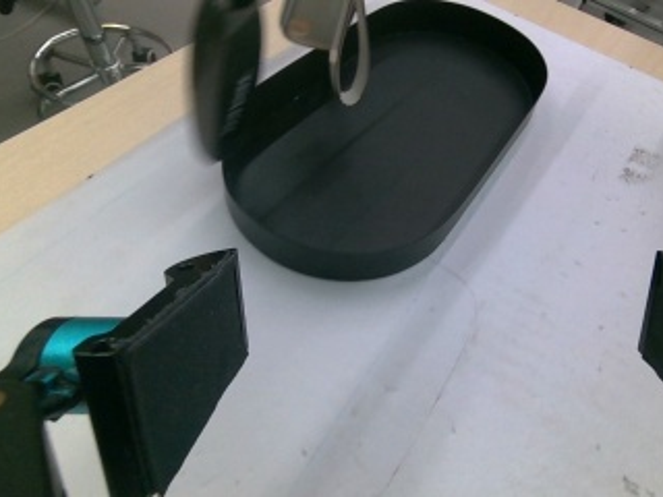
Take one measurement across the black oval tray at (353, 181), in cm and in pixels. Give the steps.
True span ≈ 15.5 cm
Opposite edges: (285, 70), (472, 197)
Span in pixels = √((472 - 285)² + (197 - 70)²) = 226 px
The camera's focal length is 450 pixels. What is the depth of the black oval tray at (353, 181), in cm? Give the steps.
Depth = focal length · true span / span in pixels = 450 · 15.5 / 226 = 30.9 cm
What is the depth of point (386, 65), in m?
0.377
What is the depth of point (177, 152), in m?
0.291
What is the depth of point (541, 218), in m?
0.309
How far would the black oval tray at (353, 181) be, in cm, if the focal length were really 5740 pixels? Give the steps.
Depth = focal length · true span / span in pixels = 5740 · 15.5 / 226 = 393.7 cm
